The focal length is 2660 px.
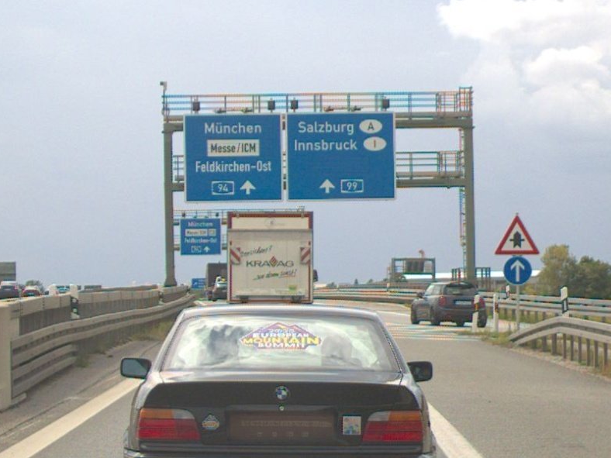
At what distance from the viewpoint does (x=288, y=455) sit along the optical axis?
501 inches

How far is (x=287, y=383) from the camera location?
42.2 feet

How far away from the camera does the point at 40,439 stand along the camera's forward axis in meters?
24.2

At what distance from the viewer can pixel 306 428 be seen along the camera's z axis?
1280 cm

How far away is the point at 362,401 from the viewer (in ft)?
41.7

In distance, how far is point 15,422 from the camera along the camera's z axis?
88.2ft

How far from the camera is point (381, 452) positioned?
12.8 m

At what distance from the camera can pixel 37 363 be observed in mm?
30598

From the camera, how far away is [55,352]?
1283 inches
